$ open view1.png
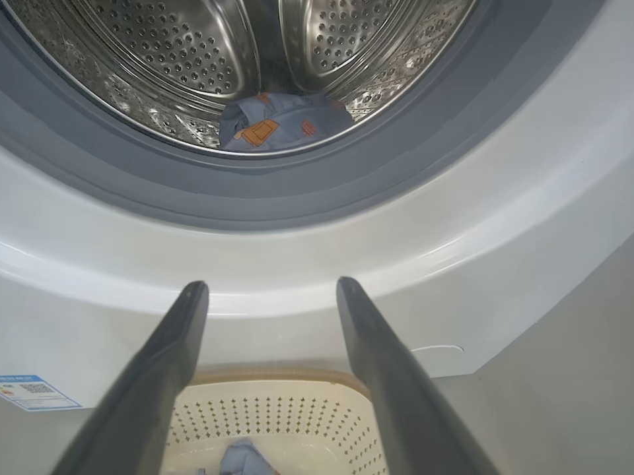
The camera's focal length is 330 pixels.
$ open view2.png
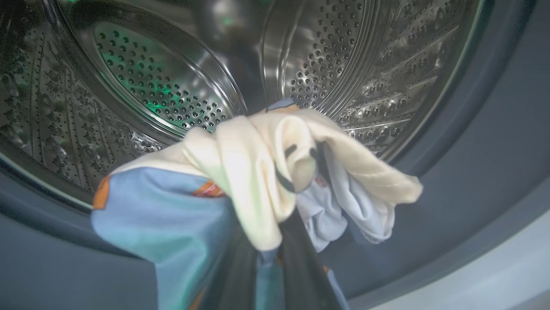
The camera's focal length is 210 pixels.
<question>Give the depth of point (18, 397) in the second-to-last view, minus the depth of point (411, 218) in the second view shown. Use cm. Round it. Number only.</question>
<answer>18</answer>
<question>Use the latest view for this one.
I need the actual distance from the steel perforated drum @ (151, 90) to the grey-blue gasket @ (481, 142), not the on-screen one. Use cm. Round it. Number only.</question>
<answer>47</answer>
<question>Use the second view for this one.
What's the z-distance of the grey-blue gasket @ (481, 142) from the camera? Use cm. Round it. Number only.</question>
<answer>12</answer>
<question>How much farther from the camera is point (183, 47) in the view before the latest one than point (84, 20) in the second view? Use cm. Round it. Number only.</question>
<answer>14</answer>
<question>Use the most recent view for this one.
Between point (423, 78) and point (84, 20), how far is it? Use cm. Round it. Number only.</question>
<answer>50</answer>
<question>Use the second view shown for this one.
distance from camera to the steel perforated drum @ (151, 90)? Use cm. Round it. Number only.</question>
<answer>40</answer>
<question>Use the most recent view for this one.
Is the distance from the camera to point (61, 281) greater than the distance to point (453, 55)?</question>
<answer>nope</answer>
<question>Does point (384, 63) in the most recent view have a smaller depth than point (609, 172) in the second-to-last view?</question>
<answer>nope</answer>
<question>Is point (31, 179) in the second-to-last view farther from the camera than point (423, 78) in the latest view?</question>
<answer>nope</answer>
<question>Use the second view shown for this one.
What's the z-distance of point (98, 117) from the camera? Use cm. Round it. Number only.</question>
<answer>35</answer>
